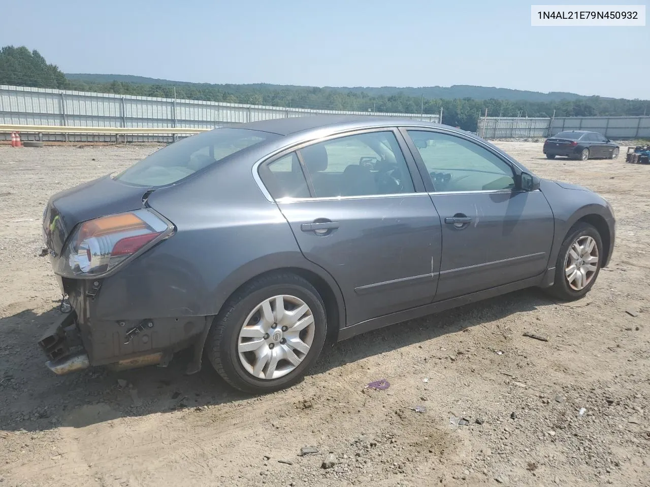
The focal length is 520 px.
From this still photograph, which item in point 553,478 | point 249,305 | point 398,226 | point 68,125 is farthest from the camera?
point 68,125

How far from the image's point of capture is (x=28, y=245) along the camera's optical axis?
21.0 feet

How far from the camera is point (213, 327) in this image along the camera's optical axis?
2926 mm

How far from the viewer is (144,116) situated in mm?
30703

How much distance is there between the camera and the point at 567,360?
12.3 feet

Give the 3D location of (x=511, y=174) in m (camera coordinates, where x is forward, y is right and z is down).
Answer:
(4.33, 1.54, -0.57)

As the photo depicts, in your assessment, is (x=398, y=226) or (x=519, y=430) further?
(x=398, y=226)

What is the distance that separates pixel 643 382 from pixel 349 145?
249cm

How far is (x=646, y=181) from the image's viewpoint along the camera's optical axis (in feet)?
54.1

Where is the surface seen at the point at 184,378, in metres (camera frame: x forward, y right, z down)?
(3.38, -0.91, 0.87)

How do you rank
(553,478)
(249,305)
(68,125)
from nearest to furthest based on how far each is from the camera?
(553,478) → (249,305) → (68,125)

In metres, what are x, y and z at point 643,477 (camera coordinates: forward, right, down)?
(2.51, 1.53, 1.12)

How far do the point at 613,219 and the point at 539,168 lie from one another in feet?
54.7

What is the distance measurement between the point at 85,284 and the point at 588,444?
2758 mm

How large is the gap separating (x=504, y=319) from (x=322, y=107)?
33.2 metres

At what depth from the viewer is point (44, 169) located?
47.9 feet

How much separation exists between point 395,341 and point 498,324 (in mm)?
984

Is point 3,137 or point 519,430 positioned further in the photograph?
point 3,137

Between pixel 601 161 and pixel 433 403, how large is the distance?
2606 centimetres

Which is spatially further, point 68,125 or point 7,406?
point 68,125

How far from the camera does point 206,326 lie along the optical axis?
2.89 metres

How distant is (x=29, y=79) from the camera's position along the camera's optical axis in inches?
1066

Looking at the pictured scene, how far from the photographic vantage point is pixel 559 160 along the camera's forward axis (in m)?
25.5
